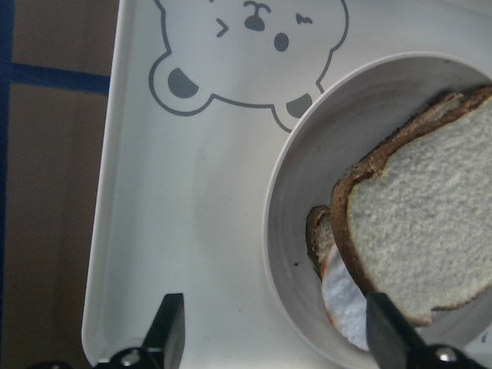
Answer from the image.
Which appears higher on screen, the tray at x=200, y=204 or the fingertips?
the tray at x=200, y=204

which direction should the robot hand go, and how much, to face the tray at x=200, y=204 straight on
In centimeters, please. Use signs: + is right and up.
-3.8, +3.2

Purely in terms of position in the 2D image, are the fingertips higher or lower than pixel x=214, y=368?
higher

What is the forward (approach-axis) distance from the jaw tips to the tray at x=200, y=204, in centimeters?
6.2

